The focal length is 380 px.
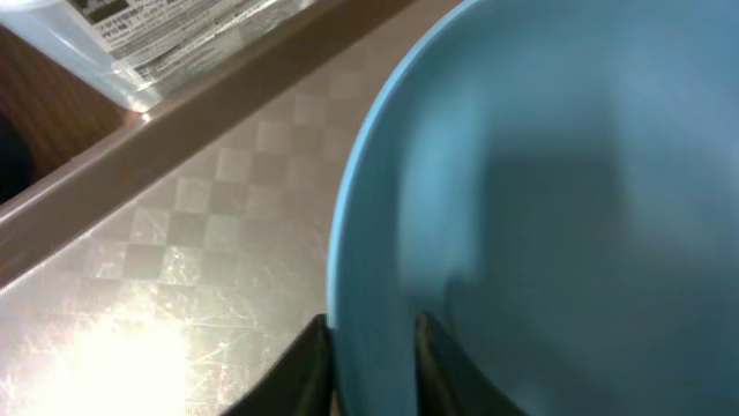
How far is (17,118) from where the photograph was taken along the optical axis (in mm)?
131

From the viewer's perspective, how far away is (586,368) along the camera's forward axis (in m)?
0.128

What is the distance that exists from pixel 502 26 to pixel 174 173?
118 mm

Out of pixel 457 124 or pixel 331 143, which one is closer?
pixel 457 124

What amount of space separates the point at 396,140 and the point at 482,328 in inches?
2.83

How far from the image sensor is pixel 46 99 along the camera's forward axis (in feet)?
0.436

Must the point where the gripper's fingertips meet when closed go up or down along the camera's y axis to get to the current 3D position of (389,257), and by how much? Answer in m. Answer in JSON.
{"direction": "up", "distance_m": 0.020}

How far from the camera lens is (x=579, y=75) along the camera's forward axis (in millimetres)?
123

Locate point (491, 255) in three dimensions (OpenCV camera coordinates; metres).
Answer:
(0.043, 0.017, 0.129)

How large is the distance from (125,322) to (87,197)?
0.044 meters

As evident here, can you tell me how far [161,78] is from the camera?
115 mm

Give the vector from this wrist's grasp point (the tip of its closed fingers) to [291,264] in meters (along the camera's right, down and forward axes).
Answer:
(-0.026, -0.014, 0.039)

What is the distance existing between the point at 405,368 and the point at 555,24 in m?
0.110

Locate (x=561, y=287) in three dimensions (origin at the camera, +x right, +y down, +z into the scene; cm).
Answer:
(6.9, 2.9, 13.2)

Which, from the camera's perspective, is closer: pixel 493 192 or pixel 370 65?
pixel 493 192

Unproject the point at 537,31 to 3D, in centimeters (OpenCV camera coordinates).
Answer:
(5.1, -5.2, 11.1)

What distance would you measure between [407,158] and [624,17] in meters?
0.082

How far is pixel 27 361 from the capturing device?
0.391 ft

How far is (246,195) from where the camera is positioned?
0.136 metres

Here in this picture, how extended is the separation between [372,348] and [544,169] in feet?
0.283

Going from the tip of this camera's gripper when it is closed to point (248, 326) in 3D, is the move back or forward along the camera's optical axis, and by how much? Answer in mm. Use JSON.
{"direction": "forward", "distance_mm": 34}

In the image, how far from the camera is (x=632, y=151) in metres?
0.133

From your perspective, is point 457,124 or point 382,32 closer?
point 457,124

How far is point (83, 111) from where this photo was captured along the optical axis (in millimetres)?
134

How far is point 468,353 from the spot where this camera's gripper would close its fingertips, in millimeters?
47
